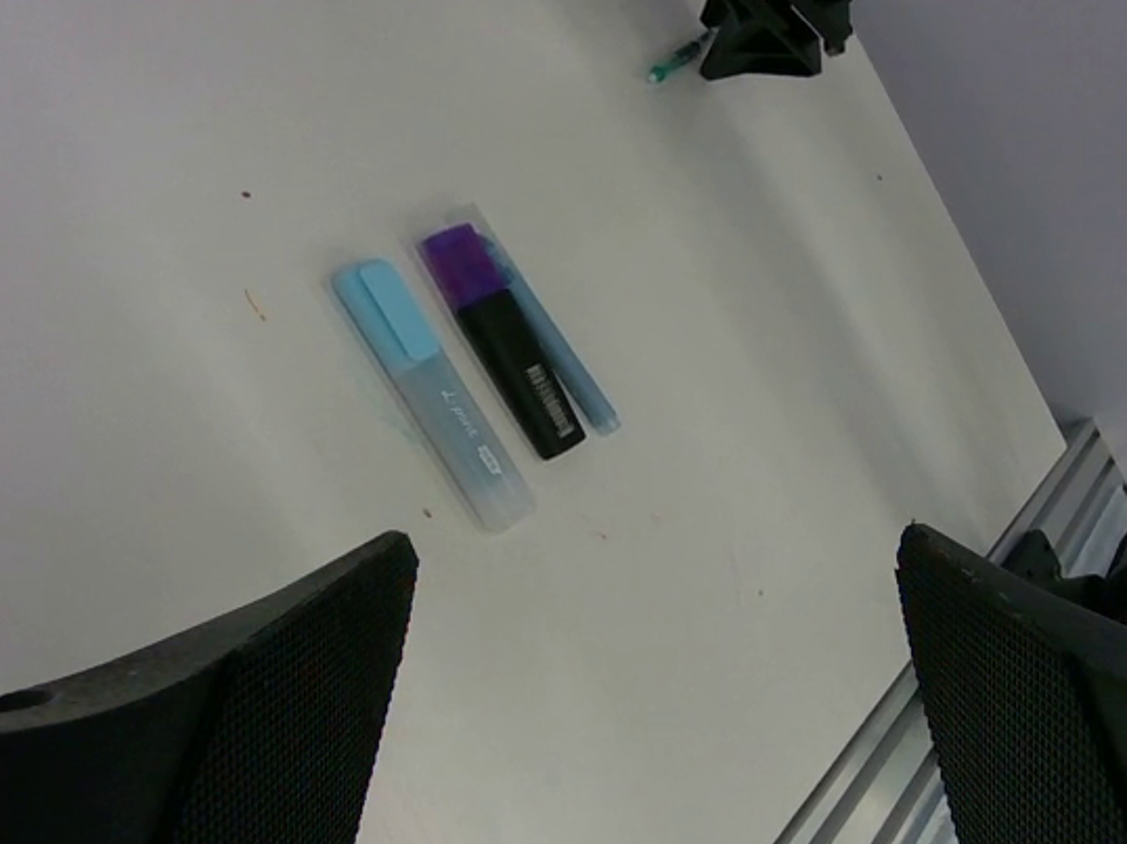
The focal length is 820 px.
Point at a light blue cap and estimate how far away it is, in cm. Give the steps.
Location: (369, 287)
Opposite edges: (355, 264), (418, 362)
Size in the image = √((418 − 355)² + (362 − 264)²) = 117 px
True size ≈ 4.5 cm
Depth = focal length × true size / size in the image = 820 × 4.5 / 117 = 31.5 cm
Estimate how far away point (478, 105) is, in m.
0.393
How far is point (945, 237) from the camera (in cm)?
68.5
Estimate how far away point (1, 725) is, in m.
0.066
